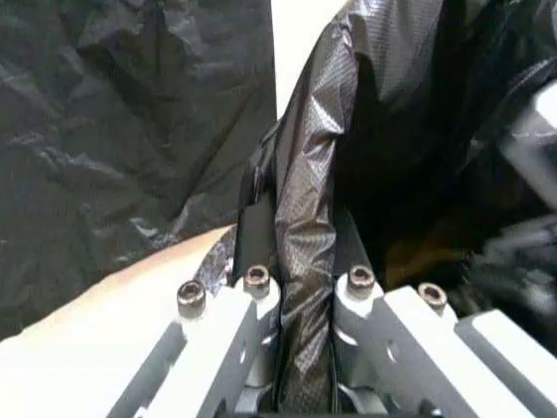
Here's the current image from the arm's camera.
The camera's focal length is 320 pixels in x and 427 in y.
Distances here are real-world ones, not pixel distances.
How far is point column 224, row 103 from point column 36, row 360? -> 28.3 cm
How far is point column 267, row 170 from point column 388, row 184? -> 6.6 cm
How far is point column 116, row 19 from point column 239, row 39? -> 12.3 cm
